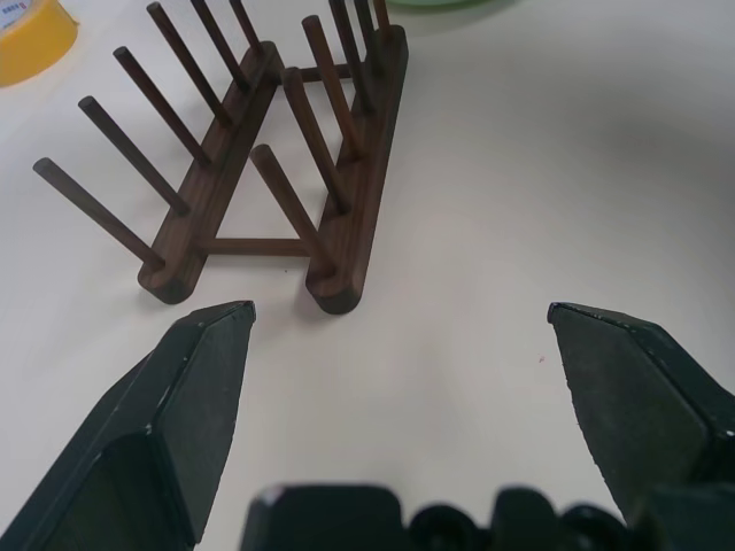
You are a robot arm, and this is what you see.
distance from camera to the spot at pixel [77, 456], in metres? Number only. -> 0.058
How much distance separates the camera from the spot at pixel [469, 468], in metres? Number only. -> 0.154
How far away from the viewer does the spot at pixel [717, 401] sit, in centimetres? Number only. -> 6.3
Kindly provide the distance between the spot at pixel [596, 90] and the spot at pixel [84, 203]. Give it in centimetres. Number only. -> 24.4
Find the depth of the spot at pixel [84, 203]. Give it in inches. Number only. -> 6.9
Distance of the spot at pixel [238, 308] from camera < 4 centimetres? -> no
